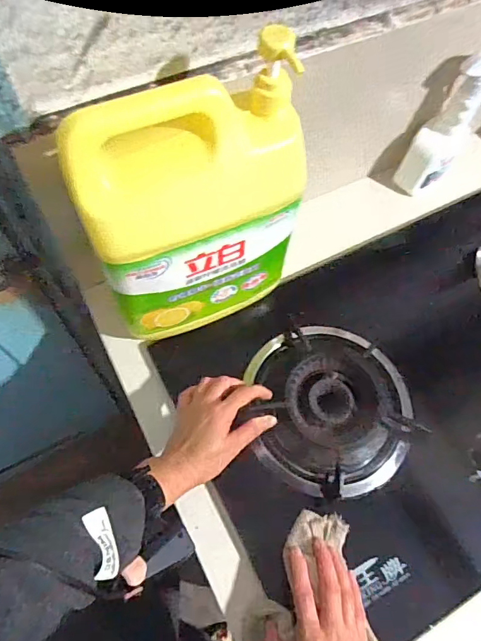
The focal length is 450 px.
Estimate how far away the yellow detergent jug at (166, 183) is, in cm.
48.8
